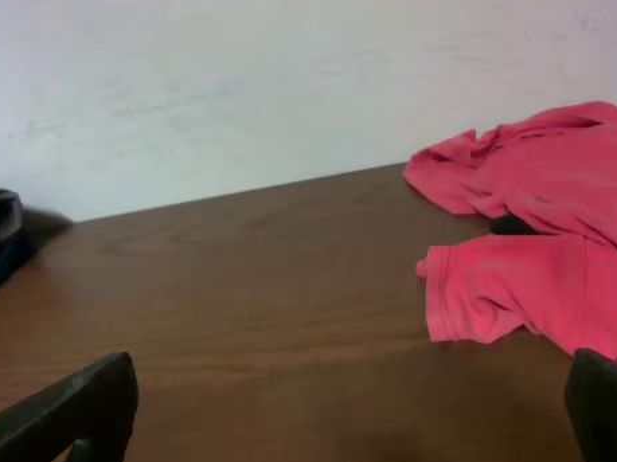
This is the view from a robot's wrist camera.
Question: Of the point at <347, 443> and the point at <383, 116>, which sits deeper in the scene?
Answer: The point at <383, 116>, I'd say.

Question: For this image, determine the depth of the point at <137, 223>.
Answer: It's 24.7in away.

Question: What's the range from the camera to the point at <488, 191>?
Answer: I'd estimate 18.0in.

